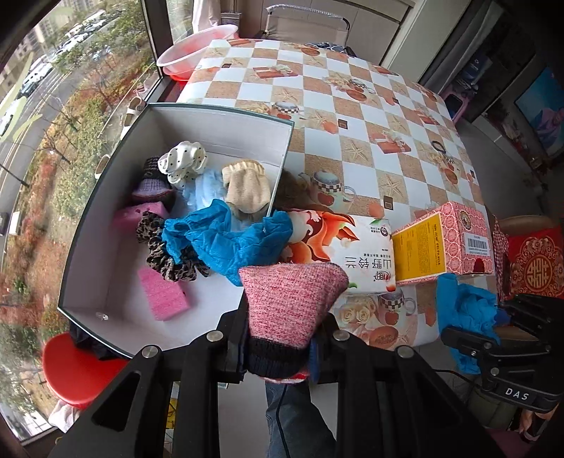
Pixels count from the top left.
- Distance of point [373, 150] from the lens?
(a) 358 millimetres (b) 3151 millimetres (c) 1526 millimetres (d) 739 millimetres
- (a)
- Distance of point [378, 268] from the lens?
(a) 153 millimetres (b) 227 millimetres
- (b)
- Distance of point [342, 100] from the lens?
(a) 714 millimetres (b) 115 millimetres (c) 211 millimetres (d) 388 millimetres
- (d)
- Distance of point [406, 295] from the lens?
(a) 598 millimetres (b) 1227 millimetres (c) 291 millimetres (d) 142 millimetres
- (c)
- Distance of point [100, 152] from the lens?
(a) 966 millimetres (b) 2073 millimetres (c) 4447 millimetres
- (a)
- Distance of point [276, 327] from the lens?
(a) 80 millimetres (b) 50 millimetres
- (a)
